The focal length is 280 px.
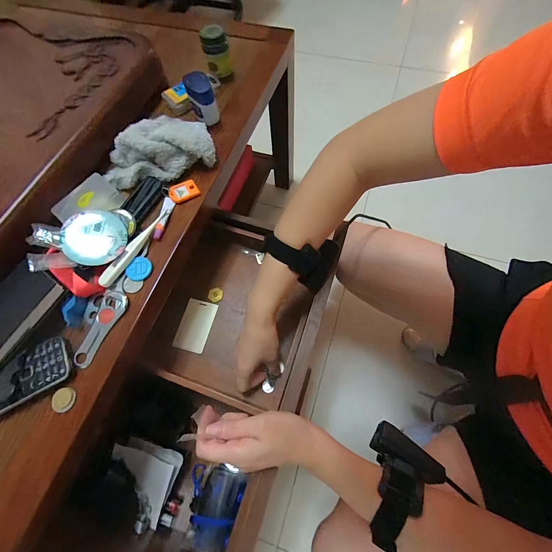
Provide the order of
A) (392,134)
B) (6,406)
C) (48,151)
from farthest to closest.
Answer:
(48,151) → (6,406) → (392,134)

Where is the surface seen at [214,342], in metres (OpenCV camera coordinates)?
(-0.103, 0.112, 0.467)

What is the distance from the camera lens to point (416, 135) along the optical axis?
24.7 cm

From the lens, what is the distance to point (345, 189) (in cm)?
27.7

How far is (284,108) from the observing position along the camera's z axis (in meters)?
0.69

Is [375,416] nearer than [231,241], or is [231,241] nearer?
[231,241]

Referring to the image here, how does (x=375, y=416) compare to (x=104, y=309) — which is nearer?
(x=104, y=309)

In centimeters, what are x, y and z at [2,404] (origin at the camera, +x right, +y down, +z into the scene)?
(-27.6, 13.0, 28.0)

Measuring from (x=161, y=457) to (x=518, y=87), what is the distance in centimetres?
62.3

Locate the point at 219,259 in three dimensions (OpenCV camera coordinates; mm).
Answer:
(-101, -29, 500)

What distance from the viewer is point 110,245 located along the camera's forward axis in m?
0.35

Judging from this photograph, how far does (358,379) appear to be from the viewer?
68.5 centimetres

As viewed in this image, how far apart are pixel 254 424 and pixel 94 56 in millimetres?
608

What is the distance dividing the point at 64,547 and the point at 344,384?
557mm

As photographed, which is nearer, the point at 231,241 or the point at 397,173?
the point at 397,173

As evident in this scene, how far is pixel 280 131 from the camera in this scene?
2.486ft

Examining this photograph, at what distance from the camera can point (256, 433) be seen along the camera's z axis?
10.60 inches

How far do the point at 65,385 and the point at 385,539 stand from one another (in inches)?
13.80

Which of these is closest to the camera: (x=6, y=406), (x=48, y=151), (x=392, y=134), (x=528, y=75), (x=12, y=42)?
(x=528, y=75)

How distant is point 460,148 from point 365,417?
61.5 centimetres

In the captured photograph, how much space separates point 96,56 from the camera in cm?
45.8

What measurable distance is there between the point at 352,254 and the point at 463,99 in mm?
333

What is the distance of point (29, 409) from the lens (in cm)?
30.1
